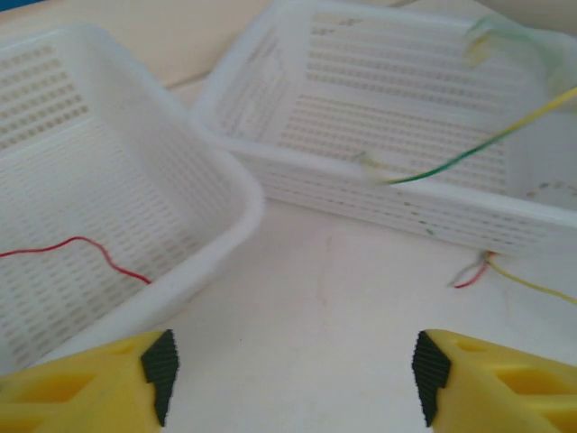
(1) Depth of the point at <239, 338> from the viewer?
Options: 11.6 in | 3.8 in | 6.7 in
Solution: 11.6 in
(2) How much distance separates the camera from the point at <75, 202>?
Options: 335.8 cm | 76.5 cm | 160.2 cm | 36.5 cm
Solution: 36.5 cm
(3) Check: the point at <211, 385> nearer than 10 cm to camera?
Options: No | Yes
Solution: No
